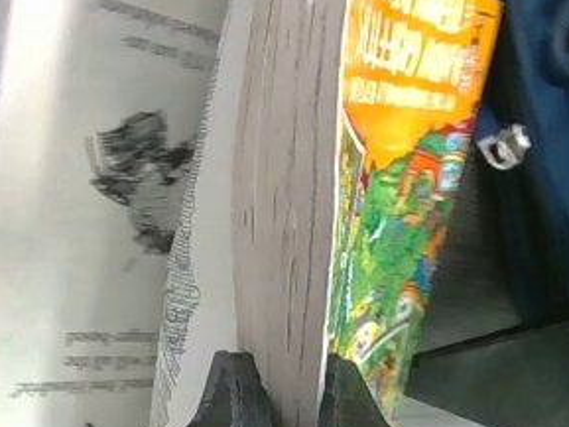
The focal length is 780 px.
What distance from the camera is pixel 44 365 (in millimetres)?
190

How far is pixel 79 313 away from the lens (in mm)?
193

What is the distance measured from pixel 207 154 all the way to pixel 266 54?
0.035 meters

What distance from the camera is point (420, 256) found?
0.198 meters

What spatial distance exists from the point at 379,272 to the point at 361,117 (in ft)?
0.133

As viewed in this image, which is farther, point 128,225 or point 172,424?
point 128,225

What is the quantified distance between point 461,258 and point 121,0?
148 millimetres

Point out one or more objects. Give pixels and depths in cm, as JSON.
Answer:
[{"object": "white inner page", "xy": [83, 187], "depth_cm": 18.6}]

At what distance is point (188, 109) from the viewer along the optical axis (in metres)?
0.197

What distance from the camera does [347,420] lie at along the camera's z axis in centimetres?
10.1

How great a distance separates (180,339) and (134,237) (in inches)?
1.64

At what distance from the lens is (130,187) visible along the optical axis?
193 millimetres

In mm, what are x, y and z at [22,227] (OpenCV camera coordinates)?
(-60, 3, 180)

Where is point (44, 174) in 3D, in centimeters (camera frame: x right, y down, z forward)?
(-5.5, -0.9, 18.0)

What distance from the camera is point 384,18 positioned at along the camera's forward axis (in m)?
0.155

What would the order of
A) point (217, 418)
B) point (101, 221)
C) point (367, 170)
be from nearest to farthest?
1. point (217, 418)
2. point (367, 170)
3. point (101, 221)

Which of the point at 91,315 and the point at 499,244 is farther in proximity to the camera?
the point at 499,244

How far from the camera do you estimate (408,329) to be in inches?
8.02
